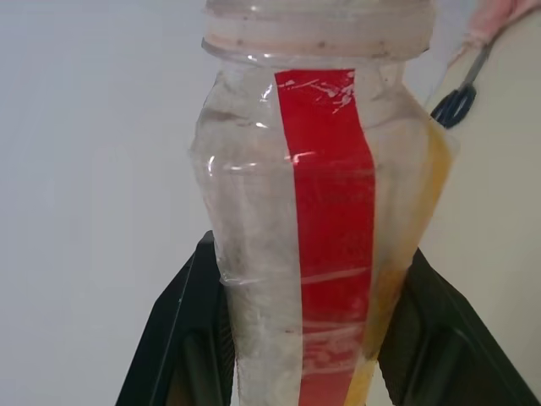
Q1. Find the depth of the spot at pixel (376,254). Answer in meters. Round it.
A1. 0.06

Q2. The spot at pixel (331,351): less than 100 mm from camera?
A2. Yep

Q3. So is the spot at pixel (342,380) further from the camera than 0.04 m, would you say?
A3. Yep

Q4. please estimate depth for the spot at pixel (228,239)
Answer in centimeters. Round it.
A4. 6

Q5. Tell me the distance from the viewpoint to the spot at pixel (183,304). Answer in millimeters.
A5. 62

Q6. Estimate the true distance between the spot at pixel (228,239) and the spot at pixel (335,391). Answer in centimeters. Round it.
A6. 5

